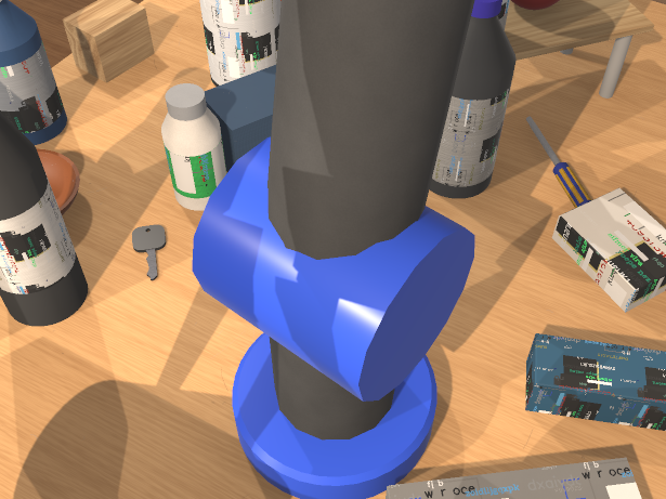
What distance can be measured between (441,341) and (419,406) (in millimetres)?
86

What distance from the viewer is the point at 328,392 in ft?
1.505

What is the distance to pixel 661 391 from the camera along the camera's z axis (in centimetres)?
52.2

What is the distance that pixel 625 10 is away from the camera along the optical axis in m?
0.741

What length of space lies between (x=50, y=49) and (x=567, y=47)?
149.1cm

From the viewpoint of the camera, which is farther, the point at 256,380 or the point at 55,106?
the point at 55,106

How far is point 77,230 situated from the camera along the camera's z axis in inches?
26.29

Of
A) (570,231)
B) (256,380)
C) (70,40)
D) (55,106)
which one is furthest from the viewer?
(70,40)

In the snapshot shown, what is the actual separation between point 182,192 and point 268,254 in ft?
0.976

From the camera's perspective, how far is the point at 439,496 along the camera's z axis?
48.4 centimetres

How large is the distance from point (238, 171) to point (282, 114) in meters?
0.066

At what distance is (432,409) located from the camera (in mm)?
518

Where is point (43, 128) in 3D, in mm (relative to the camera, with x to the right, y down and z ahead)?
(-260, -109, 728)

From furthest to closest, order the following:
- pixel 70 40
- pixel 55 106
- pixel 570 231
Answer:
pixel 70 40 > pixel 55 106 > pixel 570 231

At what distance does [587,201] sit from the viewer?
0.669 metres

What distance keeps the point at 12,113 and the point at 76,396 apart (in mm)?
281

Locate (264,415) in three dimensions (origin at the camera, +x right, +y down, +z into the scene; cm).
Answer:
(-4.4, 10.7, 51.5)

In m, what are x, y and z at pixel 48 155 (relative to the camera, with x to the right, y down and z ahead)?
(-0.244, -0.081, 0.692)

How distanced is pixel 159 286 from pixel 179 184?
9.1cm

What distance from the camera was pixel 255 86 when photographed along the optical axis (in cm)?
69.2

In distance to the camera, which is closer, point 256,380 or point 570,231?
point 256,380

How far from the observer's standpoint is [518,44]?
0.703 meters

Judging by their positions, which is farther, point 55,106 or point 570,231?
point 55,106
